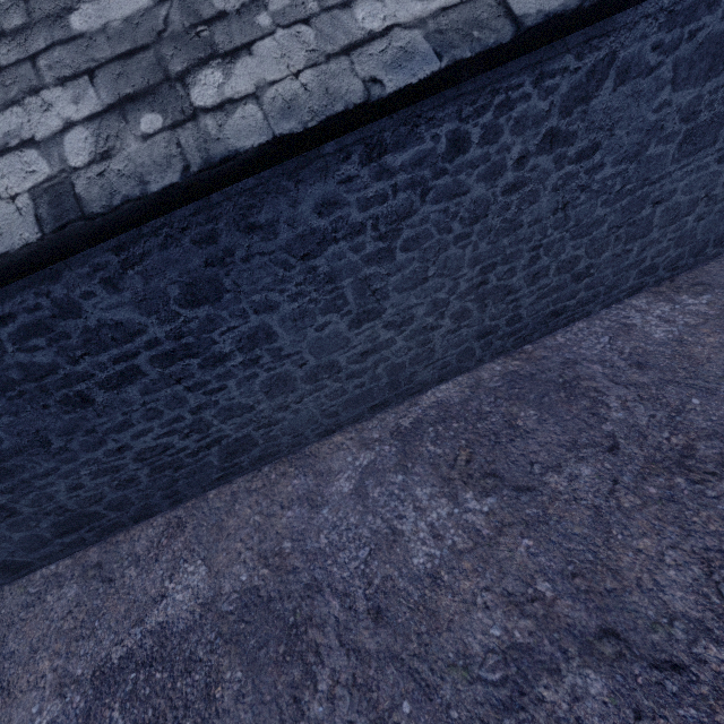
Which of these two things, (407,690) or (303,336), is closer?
(407,690)

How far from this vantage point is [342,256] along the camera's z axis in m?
2.98

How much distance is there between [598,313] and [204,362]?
4.32 m

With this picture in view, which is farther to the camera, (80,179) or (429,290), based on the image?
(429,290)

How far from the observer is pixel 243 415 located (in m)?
3.66

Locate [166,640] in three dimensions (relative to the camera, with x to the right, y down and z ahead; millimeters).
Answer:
(-1677, 2397, 3111)

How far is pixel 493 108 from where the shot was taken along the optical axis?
8.71 feet

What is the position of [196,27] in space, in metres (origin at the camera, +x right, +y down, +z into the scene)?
(-1.08, -2.17, 2.35)

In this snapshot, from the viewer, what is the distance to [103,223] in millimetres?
2236

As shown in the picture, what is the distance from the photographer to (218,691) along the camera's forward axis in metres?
2.72

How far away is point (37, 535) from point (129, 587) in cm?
120

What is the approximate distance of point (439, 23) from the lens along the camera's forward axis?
228 centimetres

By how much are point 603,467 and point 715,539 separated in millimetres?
748

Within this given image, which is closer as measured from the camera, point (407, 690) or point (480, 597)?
point (407, 690)

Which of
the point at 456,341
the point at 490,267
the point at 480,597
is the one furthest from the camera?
the point at 456,341

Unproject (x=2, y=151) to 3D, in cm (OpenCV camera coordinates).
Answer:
(-228, -134, 229)

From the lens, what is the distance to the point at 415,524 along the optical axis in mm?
3154

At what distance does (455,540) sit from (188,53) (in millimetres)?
3974

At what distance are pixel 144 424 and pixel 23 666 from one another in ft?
8.16

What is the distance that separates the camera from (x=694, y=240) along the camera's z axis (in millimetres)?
4016

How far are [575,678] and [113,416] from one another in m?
3.94

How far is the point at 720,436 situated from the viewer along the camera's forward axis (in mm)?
2898

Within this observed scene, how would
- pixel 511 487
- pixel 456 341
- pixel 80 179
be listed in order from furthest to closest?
1. pixel 456 341
2. pixel 511 487
3. pixel 80 179
